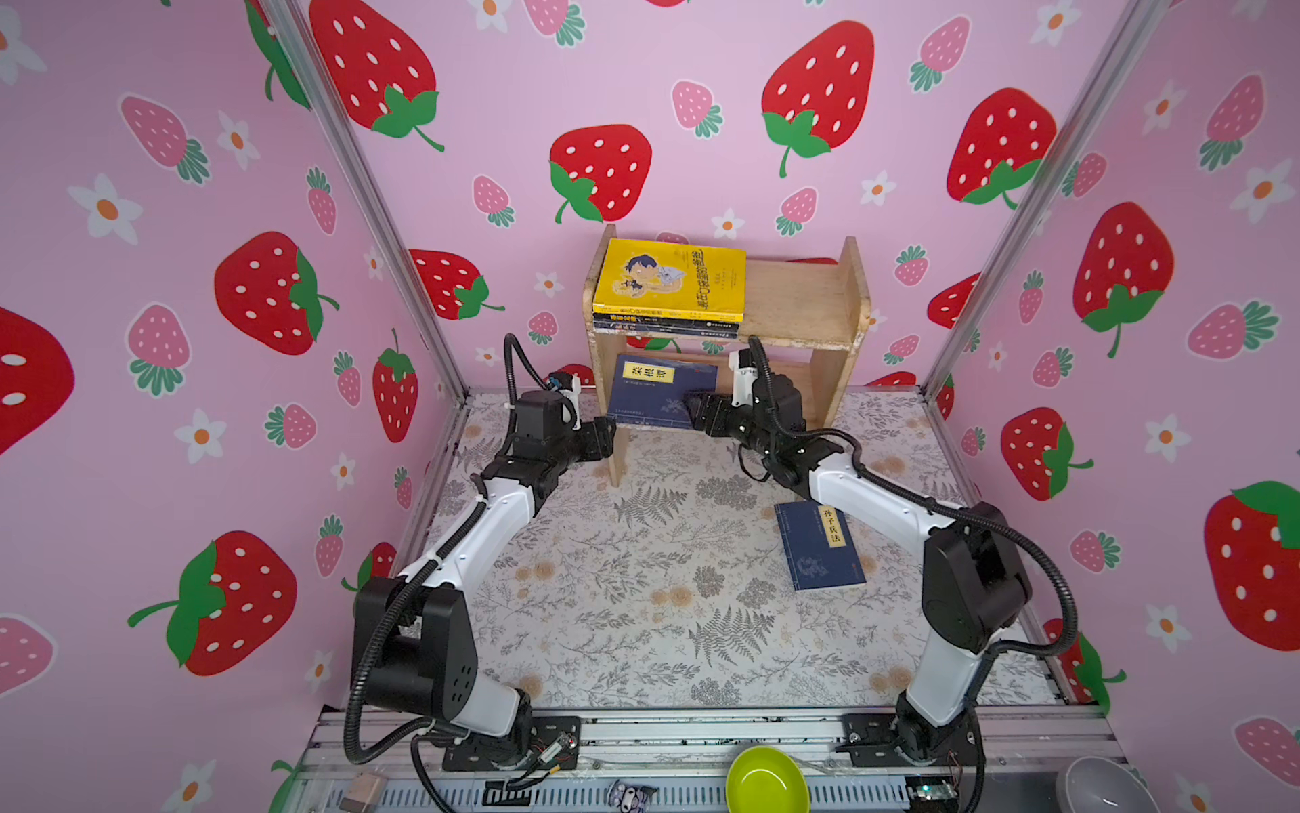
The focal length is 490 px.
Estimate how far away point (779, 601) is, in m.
0.902
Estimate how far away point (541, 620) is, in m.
0.881
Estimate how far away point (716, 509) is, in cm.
103.2
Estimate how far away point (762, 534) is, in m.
0.990
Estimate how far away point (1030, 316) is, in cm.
94.0
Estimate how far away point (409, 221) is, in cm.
94.5
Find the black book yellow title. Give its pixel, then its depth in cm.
(672, 326), 70.8 cm
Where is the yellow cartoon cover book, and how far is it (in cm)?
(656, 279), 72.2 cm
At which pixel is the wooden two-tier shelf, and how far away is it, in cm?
(815, 305), 75.2 cm
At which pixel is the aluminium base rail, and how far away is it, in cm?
(850, 761), 74.0 cm
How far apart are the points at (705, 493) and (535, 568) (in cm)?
37.3
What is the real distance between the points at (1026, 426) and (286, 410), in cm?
125.5
